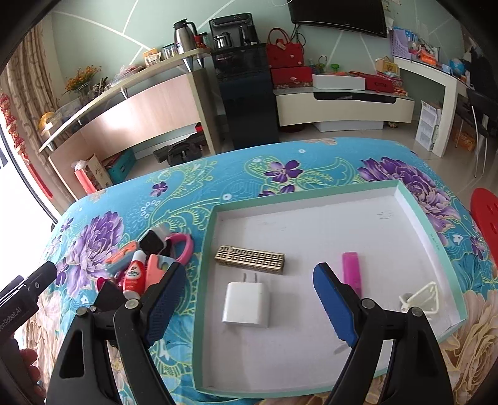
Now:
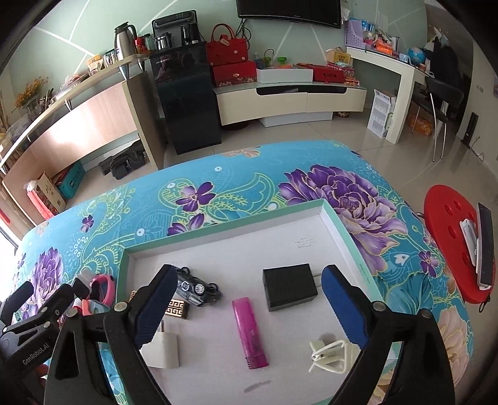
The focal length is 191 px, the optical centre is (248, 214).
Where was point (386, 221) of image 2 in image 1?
[443, 207]
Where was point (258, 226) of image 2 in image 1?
[347, 197]
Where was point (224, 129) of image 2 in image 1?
[281, 130]
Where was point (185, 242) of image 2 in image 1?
[280, 204]
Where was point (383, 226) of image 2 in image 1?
[442, 211]
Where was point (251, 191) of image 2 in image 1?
[335, 171]
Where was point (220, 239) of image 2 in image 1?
[313, 206]
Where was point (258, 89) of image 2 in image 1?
[315, 93]
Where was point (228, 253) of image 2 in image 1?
[321, 218]
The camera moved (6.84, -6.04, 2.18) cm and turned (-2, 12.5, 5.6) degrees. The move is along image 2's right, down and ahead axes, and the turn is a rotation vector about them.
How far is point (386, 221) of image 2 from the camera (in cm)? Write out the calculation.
Same point in image 1: (443, 207)
Lens distortion: too large to triangulate
Depth ≈ 23.8 cm
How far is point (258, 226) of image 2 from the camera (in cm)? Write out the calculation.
Same point in image 1: (347, 197)
Lens distortion: too large to triangulate
Depth ≈ 24.9 cm
